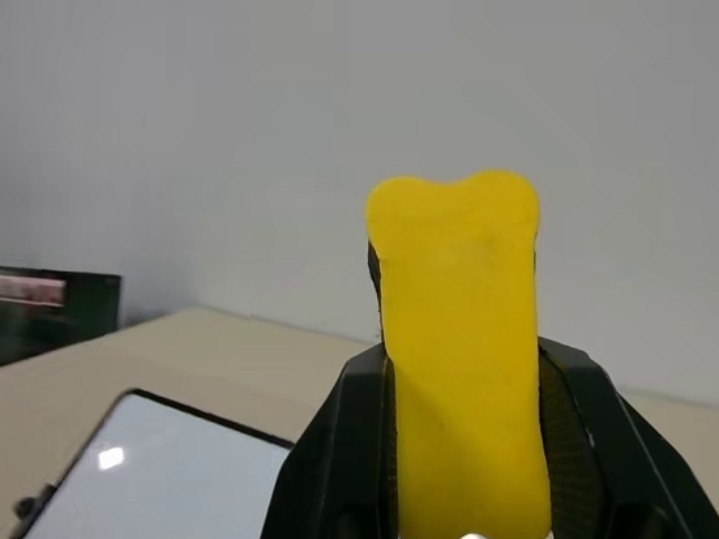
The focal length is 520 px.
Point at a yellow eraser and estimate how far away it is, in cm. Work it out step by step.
Location: (453, 242)
Edge pixels: (451, 183), (465, 534)
Span in pixels = √((465 - 451)² + (534 - 183)²) = 351 px
Actual span ≈ 6.0 cm
Distance = focal length · actual span / span in pixels = 520 · 6.0 / 351 = 8.9 cm
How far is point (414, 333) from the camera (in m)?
0.086
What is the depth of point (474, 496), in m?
0.079
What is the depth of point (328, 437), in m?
0.068
